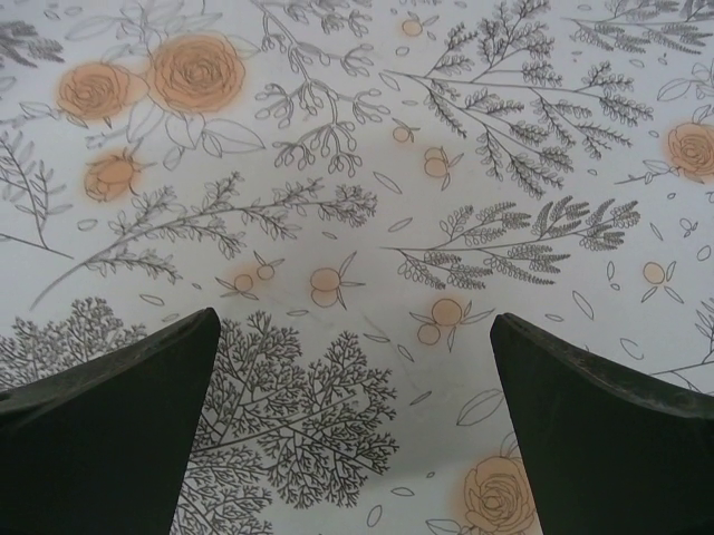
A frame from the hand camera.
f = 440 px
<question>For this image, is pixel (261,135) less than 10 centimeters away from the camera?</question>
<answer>Nope</answer>
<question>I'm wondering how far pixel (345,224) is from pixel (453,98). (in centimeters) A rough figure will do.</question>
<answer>8 centimeters</answer>
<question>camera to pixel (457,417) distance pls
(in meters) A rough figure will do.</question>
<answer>0.16 meters</answer>
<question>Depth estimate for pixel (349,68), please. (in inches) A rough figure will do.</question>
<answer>7 inches</answer>
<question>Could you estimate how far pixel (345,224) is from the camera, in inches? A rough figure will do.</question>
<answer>7 inches</answer>
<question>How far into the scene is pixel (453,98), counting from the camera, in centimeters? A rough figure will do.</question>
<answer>19 centimeters</answer>
